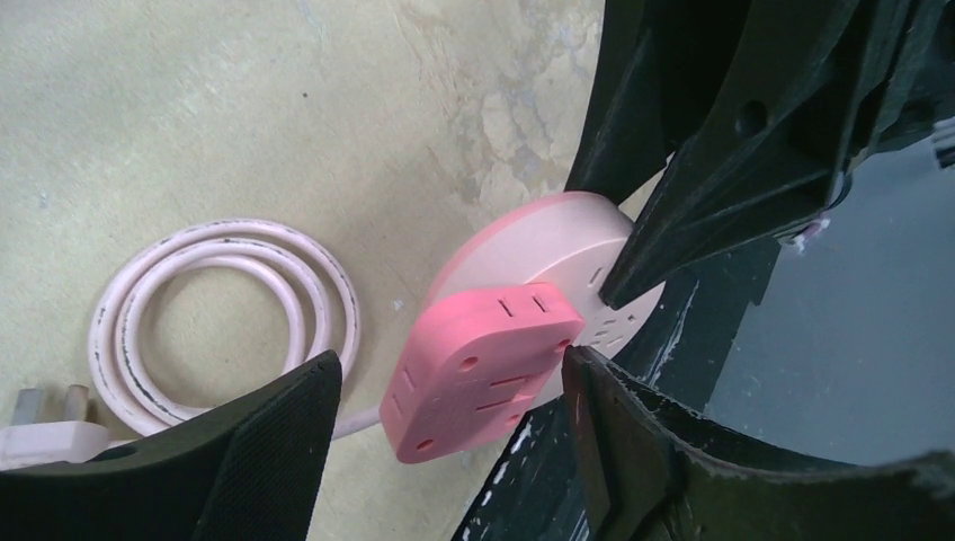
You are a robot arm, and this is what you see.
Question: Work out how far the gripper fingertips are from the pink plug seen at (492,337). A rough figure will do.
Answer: 1 inch away.

